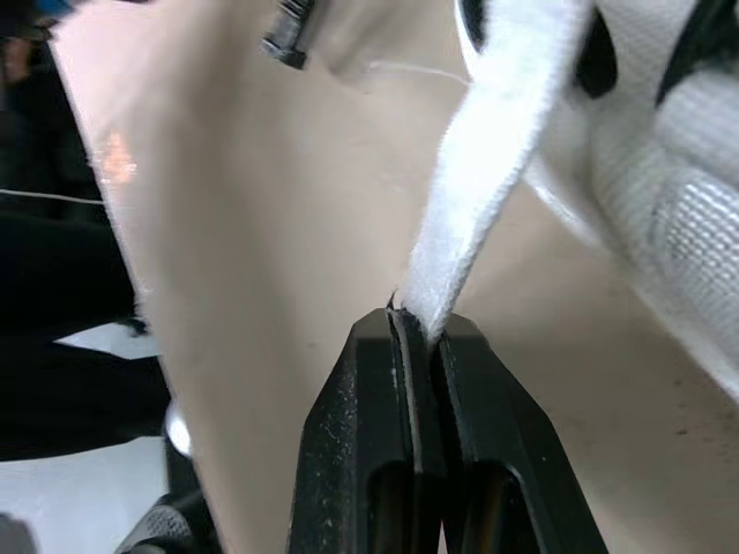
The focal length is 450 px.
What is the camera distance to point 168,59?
0.829 ft

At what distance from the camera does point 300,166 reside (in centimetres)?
17.2

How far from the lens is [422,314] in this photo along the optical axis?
0.08m

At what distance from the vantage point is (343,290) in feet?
0.48

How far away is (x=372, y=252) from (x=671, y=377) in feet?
0.28

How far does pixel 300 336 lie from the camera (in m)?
0.15

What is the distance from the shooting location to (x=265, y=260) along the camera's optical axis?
17.1 centimetres

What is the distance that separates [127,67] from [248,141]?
15.0 cm

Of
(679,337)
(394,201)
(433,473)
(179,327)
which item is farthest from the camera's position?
(179,327)

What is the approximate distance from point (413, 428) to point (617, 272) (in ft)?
0.22

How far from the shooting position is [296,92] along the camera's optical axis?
18.2 centimetres

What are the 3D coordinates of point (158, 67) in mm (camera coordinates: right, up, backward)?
(-121, 122, -257)

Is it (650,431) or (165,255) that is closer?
(650,431)

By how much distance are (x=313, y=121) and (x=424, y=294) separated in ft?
0.39

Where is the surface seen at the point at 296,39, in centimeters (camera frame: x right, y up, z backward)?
(-2.7, 8.8, -16.5)

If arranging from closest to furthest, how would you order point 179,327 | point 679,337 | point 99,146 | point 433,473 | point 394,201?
1. point 433,473
2. point 679,337
3. point 394,201
4. point 179,327
5. point 99,146

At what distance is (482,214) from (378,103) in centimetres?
10.5

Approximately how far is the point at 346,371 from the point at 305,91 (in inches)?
5.70

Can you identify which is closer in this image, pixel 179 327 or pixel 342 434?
pixel 342 434

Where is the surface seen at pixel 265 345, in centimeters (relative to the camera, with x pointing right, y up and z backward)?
(-3.8, -2.3, -16.1)

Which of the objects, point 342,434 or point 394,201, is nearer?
point 342,434

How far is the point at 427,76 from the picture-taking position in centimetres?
14.7

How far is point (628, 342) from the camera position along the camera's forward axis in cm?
9.8
